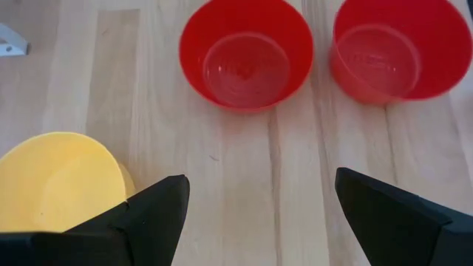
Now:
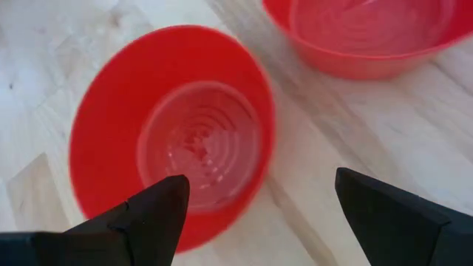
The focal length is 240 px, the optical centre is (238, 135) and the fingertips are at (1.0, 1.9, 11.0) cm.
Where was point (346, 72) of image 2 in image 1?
[346, 87]
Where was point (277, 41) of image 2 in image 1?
[324, 48]
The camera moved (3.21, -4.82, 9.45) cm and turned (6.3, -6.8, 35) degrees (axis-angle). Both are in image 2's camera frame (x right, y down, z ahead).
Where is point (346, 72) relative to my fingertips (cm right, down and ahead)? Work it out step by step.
Match in image 1: (346, 87)
Lens distortion: small, but the parallax is too slight for a reliable depth
Estimated depth ≈ 12.9 cm
Right of the camera = (x - centre x) * depth / focal length = (346 - 238) * 12.9 / 240 = 5.8 cm
Down from the camera = (y - centre y) * depth / focal length = (72 - 135) * 12.9 / 240 = -3.4 cm
From the fingertips = (right, down, depth) - fingertips = (5.8, -3.4, 12.9) - (1.0, 1.9, 11.0) = (4.8, -5.3, 1.9) cm
Would the fingertips close on that exact spot? no
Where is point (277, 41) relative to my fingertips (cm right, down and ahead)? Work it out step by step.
Match in image 1: (324, 48)
Lens distortion: small
Corrected for the turn = (324, 48) rotated by (-6.3, 6.8, -35) degrees = (293, 32)
Shift in x = 293 - 277 = 16 px
Pixels from centre = 293 - 238 = 55 px
Depth = (focal length * move right - pixels from centre * move ahead) / shift = (240 * 3.21 - 55 * 9.45) / 16 = (770.4 - 519.75) / 16 = 250.65 / 16 = 15.7 cm
Right of the camera = (x - centre x) * depth / focal length = (277 - 238) * 15.7 / 240 = 2.6 cm
Down from the camera = (y - centre y) * depth / focal length = (41 - 135) * 15.7 / 240 = -6.1 cm
From the fingertips = (right, down, depth) - fingertips = (2.6, -6.1, 15.7) - (1.0, 1.9, 11.0) = (1.6, -8.0, 4.7) cm
Would the fingertips close on that exact spot? no
